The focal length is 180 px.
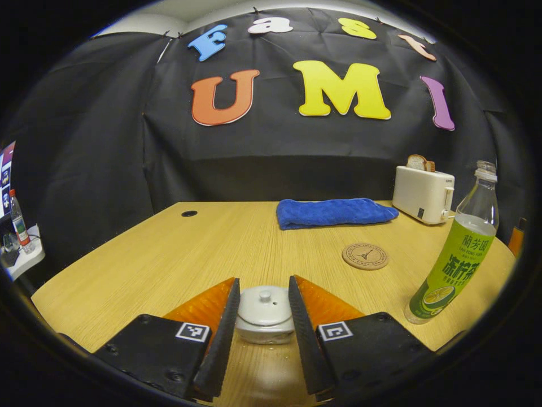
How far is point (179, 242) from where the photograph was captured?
0.360m

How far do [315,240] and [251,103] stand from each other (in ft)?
1.958

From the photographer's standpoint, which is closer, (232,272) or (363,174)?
(232,272)

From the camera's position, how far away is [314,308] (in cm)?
9.1

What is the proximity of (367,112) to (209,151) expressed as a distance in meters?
0.627

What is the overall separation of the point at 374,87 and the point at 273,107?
410mm

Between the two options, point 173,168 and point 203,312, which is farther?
point 173,168

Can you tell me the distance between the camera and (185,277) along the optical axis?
0.240m

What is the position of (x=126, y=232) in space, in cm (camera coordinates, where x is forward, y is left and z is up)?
(39.2, 41.5, -9.3)

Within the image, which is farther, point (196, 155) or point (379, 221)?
point (196, 155)

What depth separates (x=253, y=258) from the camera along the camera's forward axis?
1.010 feet

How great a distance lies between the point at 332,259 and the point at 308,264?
1.84 inches

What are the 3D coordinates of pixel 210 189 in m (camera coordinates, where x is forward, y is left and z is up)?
(0.707, 0.248, 0.068)

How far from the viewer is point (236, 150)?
641 mm

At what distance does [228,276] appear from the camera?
0.255 metres

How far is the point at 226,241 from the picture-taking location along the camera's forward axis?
376mm

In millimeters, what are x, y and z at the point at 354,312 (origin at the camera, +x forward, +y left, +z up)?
(79, -50, -72)

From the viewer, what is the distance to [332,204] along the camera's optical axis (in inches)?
21.02

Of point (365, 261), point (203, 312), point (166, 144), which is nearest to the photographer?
point (203, 312)

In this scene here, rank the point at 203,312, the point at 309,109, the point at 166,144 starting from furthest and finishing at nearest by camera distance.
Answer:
the point at 166,144 → the point at 309,109 → the point at 203,312

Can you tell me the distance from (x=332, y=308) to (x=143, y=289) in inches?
10.42

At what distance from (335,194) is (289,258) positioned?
39.7cm

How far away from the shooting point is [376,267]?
24.3 cm
